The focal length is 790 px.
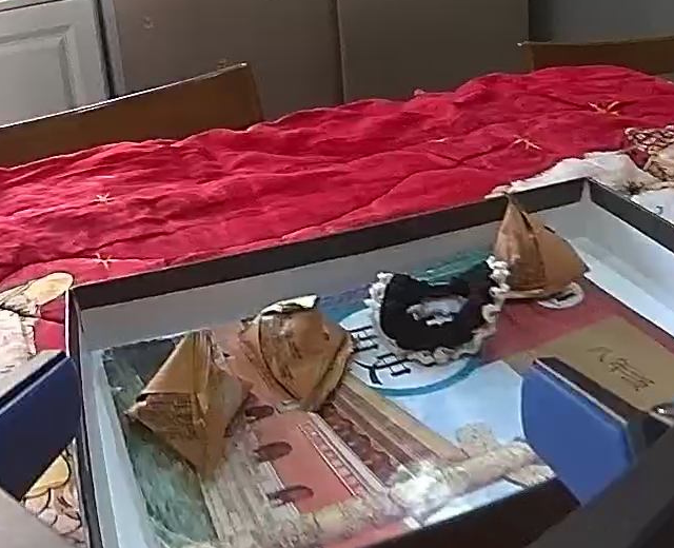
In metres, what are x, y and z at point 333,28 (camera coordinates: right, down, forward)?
(-0.006, -0.497, 1.543)

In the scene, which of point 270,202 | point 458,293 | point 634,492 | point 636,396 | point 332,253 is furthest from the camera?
point 270,202

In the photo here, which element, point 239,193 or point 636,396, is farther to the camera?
point 239,193

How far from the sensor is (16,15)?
5.382ft

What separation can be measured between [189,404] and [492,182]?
0.34 metres

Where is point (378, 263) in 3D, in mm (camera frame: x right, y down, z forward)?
(24, -6, 445)

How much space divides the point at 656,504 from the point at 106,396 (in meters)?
0.32

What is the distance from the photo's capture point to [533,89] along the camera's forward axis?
2.481 feet

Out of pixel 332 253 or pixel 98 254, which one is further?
pixel 98 254

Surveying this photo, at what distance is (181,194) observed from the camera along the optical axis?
57.3cm

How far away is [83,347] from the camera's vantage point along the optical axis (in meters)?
0.39

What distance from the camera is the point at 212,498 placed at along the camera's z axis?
0.31 meters

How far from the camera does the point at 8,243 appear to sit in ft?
1.72

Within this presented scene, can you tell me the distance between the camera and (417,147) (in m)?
0.65

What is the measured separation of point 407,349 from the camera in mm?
383

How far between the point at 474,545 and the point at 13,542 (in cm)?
20.8

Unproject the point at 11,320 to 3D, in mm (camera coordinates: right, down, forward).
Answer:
(-194, 32, 441)

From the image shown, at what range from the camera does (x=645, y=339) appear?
378 millimetres

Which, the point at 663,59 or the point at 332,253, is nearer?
the point at 332,253

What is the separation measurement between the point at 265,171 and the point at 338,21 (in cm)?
101.8

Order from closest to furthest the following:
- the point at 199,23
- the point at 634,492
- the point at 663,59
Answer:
the point at 634,492
the point at 663,59
the point at 199,23

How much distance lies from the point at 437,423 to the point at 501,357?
2.30 inches

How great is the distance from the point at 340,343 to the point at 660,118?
0.44 meters
